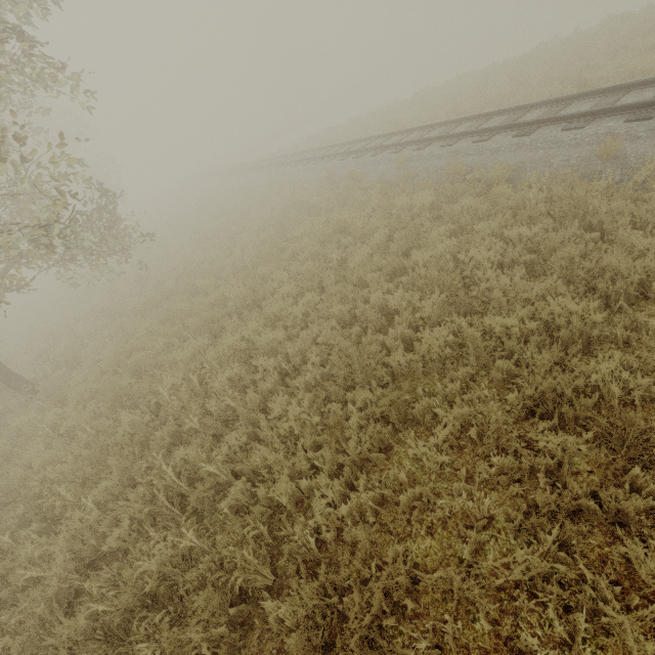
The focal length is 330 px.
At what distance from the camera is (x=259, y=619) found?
3.37 meters

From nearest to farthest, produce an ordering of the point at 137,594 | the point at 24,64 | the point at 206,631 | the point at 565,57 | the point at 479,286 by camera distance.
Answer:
the point at 206,631 → the point at 137,594 → the point at 479,286 → the point at 24,64 → the point at 565,57

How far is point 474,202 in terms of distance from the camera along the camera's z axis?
745 cm

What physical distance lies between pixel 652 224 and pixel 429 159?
702cm

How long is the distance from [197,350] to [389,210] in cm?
649

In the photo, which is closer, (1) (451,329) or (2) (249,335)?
(1) (451,329)

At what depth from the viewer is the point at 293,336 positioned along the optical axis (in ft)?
22.4

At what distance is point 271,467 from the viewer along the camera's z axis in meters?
4.36

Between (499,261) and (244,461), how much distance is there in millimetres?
5451

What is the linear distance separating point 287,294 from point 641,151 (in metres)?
7.55

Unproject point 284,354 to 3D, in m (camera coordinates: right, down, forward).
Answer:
(-0.85, 0.53, 6.38)

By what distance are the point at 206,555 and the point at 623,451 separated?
14.6ft

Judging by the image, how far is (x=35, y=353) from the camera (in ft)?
38.3

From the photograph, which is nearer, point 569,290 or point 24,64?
point 569,290

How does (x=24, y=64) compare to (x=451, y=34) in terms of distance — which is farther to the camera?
(x=451, y=34)

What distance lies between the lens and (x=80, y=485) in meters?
5.69

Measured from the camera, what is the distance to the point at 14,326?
57.6 ft

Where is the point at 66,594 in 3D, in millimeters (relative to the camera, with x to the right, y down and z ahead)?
(-3415, 3482, 4277)

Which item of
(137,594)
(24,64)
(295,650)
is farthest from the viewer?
(24,64)

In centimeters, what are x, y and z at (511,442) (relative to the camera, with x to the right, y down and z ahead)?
(190, 119, 339)

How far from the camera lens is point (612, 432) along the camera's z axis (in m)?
3.09

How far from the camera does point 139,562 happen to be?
371 cm

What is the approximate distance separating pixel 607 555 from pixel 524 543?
0.68 meters
